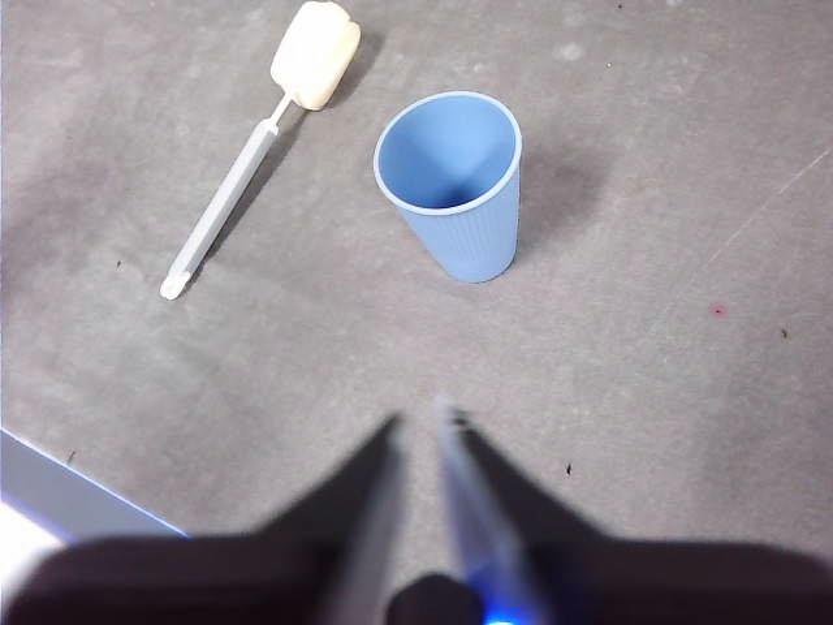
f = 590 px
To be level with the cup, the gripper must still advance 27.6 cm.
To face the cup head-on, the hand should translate 1.4 cm right and 2.6 cm up.
